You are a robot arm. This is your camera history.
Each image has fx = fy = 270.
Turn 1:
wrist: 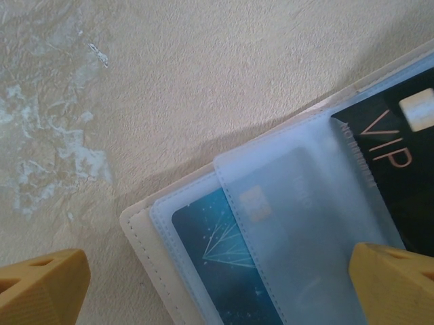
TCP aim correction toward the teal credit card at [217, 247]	0.0cm right, 0.6cm up.
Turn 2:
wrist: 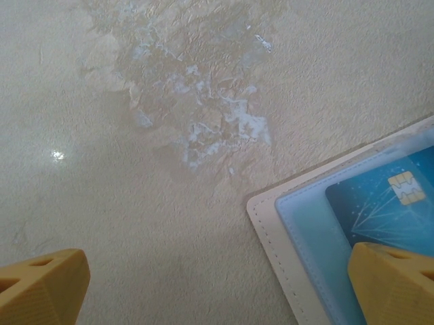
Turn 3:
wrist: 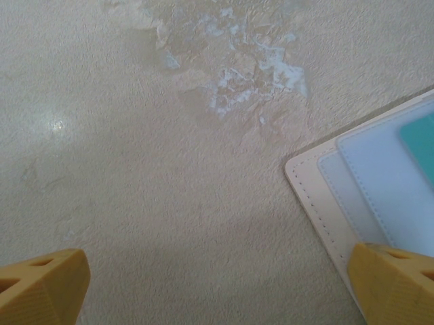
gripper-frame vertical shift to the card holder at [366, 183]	2.1cm up.
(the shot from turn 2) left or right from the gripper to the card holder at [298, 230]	Right.
